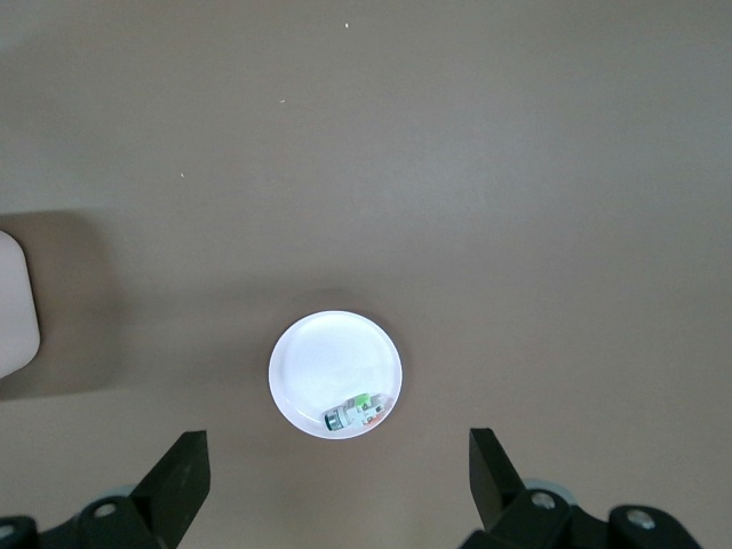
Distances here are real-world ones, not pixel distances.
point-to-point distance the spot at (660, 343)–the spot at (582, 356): 11.3 cm.
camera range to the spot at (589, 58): 57.8 cm.
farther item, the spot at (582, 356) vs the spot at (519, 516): The spot at (582, 356).
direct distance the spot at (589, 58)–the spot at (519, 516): 64.1 cm.
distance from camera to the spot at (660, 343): 62.3 cm.
